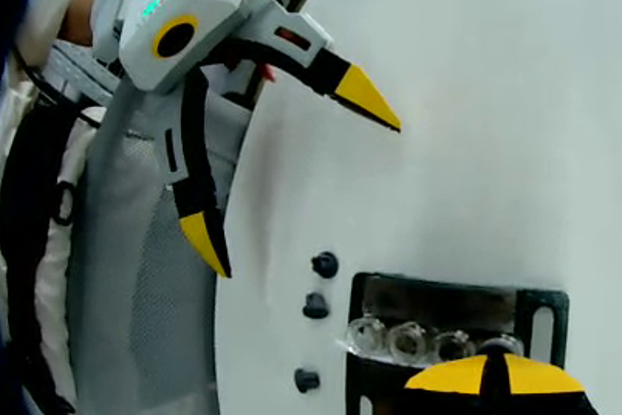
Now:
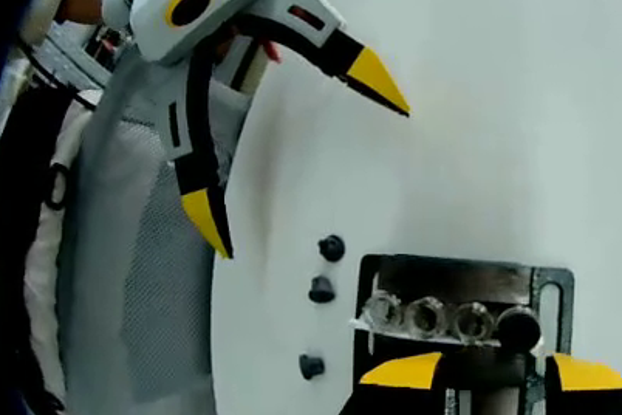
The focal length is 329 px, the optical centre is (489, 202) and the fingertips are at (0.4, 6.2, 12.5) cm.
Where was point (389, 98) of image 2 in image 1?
[379, 115]
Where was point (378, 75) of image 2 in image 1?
[366, 92]
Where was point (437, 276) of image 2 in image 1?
[423, 299]
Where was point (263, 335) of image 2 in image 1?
[263, 348]
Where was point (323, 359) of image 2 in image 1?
[318, 373]
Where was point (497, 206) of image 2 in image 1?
[493, 222]
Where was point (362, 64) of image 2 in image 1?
[350, 82]
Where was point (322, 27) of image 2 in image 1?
[308, 47]
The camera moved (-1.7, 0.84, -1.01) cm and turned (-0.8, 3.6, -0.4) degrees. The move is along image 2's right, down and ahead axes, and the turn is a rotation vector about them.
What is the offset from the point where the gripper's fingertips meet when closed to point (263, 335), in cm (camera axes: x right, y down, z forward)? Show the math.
In image 1: (263, 348)
Lens distortion: too large to triangulate
Estimated depth ≈ 19.8 cm
Right of the camera ≈ -17.8 cm
Down from the camera ≈ 10.4 cm
Offset = (right, down, depth) - fingertips = (-17.8, 10.4, 19.8) - (0.4, 6.2, 12.5) = (-18.2, 4.2, 7.3) cm
Is that point where the fingertips would close? no
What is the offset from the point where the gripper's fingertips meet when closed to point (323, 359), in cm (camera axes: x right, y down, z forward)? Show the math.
In image 1: (318, 373)
Lens distortion: too large to triangulate
Estimated depth ≈ 19.3 cm
Right of the camera ≈ -11.8 cm
Down from the camera ≈ 11.1 cm
Offset = (right, down, depth) - fingertips = (-11.8, 11.1, 19.3) - (0.4, 6.2, 12.5) = (-12.2, 4.9, 6.8) cm
Is that point where the fingertips would close? no
